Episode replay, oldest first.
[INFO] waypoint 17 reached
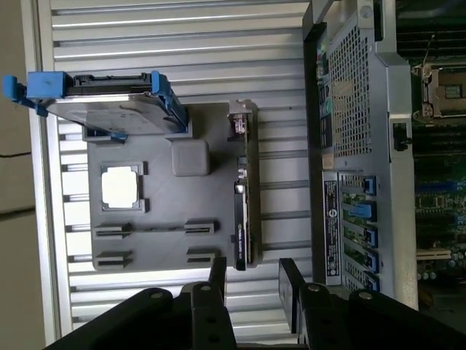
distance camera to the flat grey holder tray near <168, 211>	37 cm
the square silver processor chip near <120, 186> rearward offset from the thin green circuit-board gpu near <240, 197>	6 cm
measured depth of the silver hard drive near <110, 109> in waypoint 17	24 cm
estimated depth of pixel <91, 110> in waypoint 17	24 cm
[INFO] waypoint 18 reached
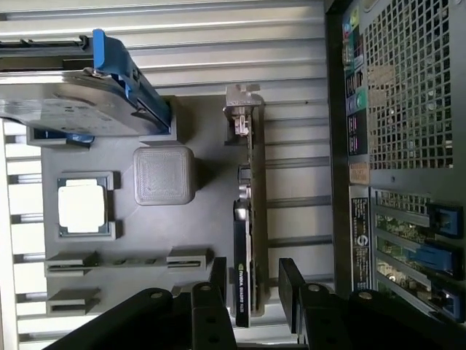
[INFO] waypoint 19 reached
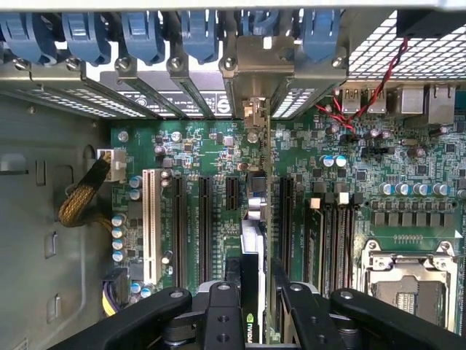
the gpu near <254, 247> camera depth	16 cm
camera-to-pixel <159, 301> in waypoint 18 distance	10 cm
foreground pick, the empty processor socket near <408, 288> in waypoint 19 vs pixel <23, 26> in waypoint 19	pixel <23, 26> in waypoint 19
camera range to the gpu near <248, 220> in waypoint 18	21 cm
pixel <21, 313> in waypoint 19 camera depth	15 cm
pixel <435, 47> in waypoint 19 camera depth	13 cm
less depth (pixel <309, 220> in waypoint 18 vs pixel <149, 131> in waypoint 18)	pixel <149, 131> in waypoint 18
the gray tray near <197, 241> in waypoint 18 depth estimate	28 cm
